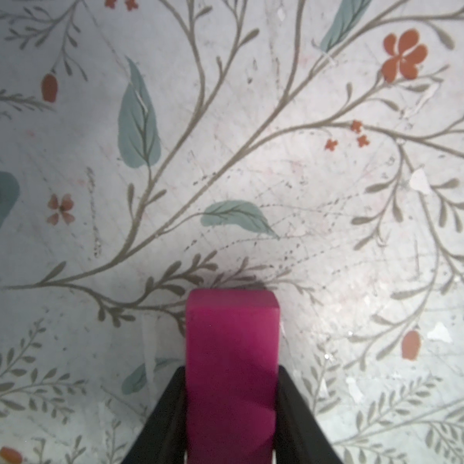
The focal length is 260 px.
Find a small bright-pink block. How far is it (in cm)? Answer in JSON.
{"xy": [232, 334], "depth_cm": 7.7}
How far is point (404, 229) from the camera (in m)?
0.092
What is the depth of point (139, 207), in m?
0.091
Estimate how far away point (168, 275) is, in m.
0.093
